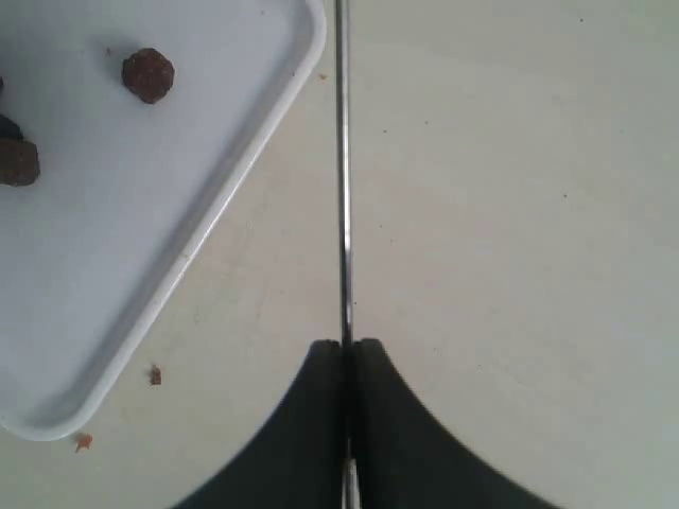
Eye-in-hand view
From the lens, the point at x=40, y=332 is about 26 centimetres away.
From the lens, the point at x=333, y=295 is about 25 centimetres away.
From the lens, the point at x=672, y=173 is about 24 centimetres away.
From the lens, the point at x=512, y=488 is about 6 centimetres away.
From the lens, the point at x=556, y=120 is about 25 centimetres away.
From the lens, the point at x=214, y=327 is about 25 centimetres away.
